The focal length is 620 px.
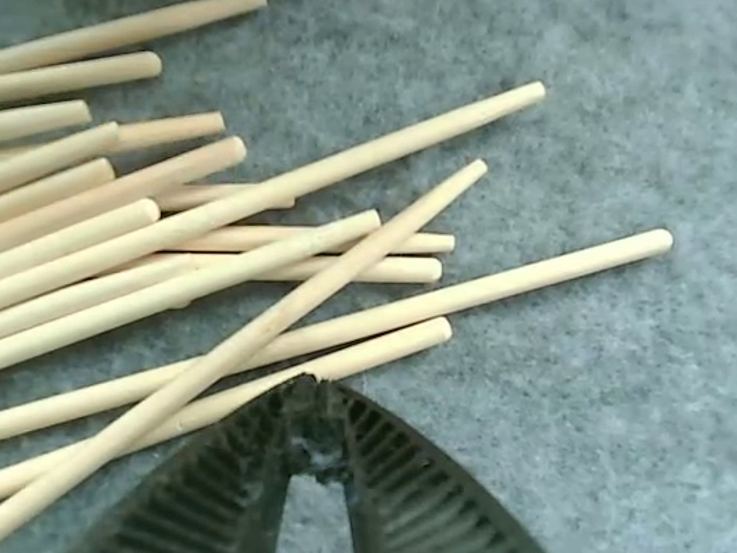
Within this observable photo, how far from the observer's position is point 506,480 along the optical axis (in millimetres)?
141

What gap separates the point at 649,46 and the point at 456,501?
0.129 metres

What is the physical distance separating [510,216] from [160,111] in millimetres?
86

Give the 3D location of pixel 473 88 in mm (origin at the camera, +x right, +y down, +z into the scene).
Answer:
(26, -46, 154)

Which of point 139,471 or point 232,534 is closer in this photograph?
point 232,534

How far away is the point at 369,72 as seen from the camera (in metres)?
0.151

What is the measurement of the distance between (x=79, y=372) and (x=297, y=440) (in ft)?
0.184

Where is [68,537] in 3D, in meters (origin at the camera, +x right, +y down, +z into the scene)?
(-0.061, 0.053, 0.128)

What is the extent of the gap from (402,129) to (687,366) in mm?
88

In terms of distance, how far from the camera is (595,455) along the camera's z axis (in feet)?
0.471

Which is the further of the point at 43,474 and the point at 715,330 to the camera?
the point at 715,330

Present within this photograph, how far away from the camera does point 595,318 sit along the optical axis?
14.8cm

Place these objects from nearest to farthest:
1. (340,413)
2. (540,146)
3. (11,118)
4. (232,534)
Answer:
(232,534) → (340,413) → (11,118) → (540,146)

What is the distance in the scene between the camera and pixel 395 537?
85 mm

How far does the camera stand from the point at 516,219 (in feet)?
0.491

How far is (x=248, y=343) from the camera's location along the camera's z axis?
129 mm

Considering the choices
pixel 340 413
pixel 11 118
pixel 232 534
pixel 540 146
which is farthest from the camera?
pixel 540 146

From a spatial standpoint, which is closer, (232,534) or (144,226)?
(232,534)

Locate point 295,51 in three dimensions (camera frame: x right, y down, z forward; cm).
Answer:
(-1.8, -5.4, 15.0)

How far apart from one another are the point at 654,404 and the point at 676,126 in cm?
6.9

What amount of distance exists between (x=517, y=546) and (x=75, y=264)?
9.9 centimetres

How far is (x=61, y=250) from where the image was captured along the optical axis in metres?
0.128

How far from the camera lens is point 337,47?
0.151 metres
